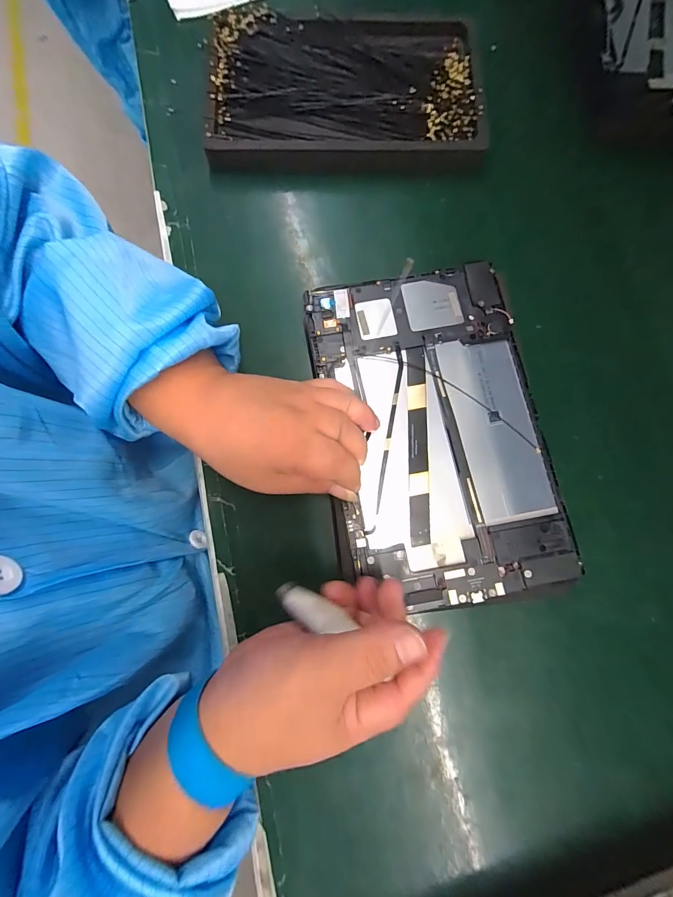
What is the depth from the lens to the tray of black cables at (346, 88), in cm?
33.6
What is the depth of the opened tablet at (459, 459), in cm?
26.1
